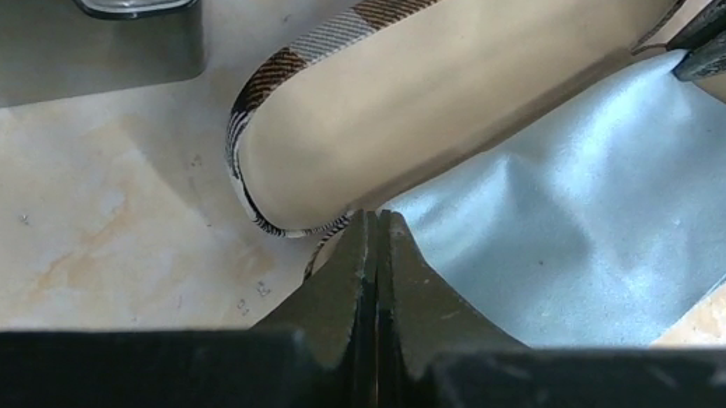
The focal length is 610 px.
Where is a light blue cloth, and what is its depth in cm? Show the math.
Location: (593, 222)
Opposite edges: (562, 104), (682, 314)
Apparent size = √((682 - 562)² + (314 - 104)²) = 242 px
True size ≈ 6.3 cm
Distance from the camera = focal length · true size / apparent size = 610 · 6.3 / 242 = 15.9 cm
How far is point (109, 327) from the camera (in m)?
0.153
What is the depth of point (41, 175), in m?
0.145
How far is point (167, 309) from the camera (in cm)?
15.7
